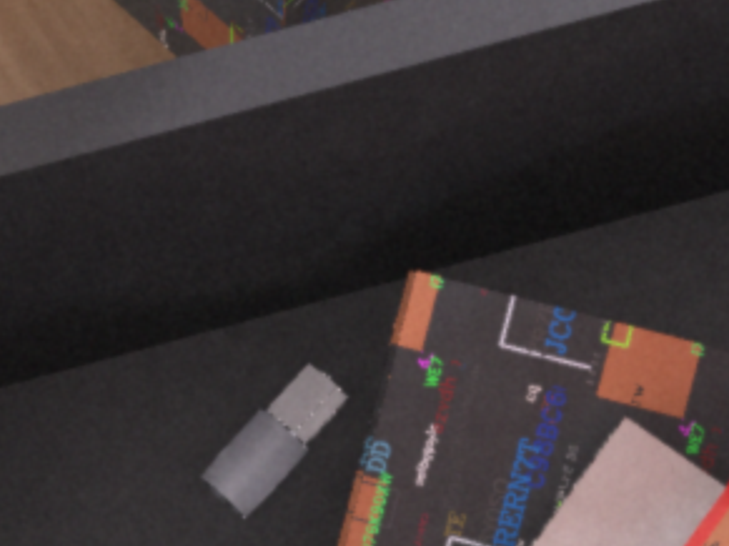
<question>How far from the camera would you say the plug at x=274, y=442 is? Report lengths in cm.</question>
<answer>About 52.9 centimeters</answer>
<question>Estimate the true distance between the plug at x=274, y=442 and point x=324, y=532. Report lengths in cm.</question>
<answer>About 2.6 centimeters</answer>
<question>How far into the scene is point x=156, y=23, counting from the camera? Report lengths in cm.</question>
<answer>About 55.4 centimeters</answer>
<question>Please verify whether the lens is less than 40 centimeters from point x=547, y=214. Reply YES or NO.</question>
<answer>NO</answer>
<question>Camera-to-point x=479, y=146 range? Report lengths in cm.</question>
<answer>About 45.4 centimeters</answer>
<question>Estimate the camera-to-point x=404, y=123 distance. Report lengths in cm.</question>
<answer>About 42.3 centimeters</answer>
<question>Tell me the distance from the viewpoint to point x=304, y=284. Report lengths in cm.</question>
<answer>About 52.8 centimeters</answer>
